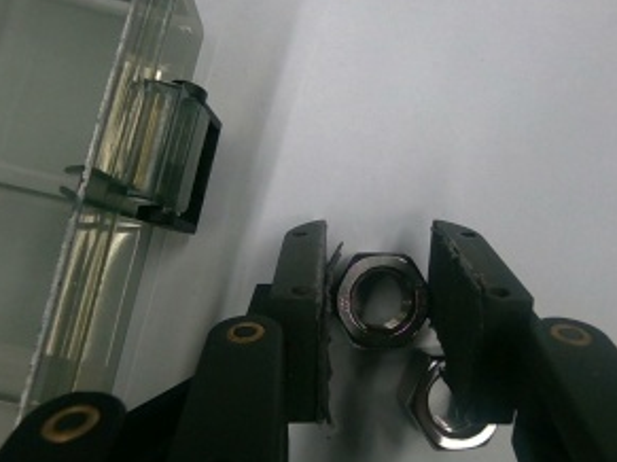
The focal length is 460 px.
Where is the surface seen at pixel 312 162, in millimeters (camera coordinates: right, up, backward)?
(1, 17, -111)

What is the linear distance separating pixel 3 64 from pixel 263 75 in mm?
60

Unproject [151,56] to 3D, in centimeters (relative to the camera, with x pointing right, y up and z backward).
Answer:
(-2.5, 2.8, -7.6)

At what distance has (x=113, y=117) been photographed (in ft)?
0.235

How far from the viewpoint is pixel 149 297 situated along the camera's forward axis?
0.352 ft

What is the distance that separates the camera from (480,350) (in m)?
0.060

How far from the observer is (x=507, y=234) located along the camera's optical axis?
0.367 ft

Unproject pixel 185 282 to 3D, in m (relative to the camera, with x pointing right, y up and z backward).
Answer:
(-0.028, -0.012, -0.108)

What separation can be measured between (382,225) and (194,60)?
61 millimetres

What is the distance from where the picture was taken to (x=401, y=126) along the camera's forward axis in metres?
0.113

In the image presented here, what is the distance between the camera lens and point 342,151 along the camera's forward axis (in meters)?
0.112

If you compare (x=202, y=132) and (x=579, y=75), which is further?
(x=579, y=75)

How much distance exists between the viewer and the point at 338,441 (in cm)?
10.6

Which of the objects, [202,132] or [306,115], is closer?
[202,132]

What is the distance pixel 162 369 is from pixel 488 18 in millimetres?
119

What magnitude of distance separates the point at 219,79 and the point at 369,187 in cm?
4.5

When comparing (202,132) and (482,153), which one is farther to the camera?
(482,153)

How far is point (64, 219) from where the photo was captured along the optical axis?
0.108 meters

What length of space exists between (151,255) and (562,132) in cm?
10.7

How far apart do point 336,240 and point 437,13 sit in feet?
0.211

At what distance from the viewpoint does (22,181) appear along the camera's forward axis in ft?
0.353
